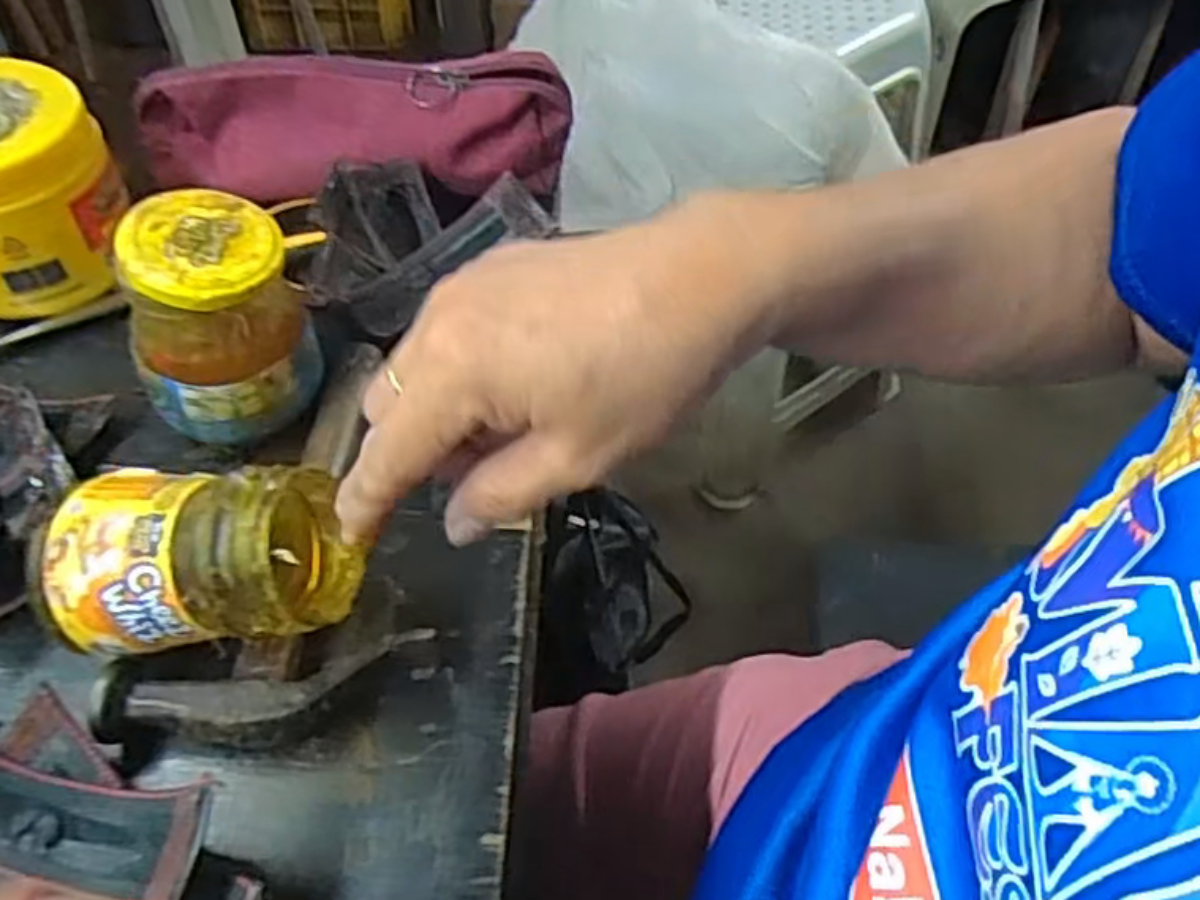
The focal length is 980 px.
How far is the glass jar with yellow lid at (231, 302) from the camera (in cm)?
40.0
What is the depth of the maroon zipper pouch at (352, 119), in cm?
52.7
